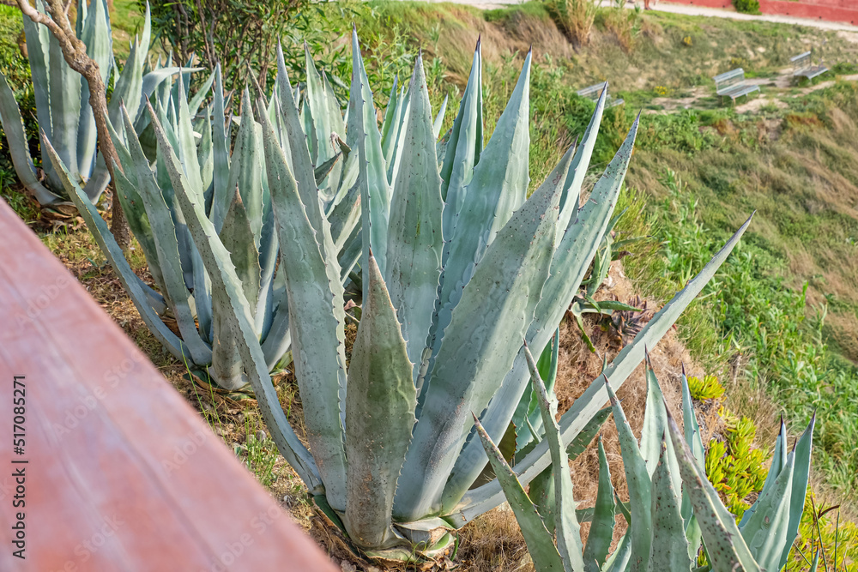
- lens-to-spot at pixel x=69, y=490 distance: 0.69 m
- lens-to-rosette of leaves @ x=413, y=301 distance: 1.73 m
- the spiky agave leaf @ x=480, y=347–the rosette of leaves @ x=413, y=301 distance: 0.21 m
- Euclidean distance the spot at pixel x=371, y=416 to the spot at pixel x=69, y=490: 0.88 m
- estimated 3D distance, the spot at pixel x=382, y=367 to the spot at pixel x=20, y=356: 0.79 m
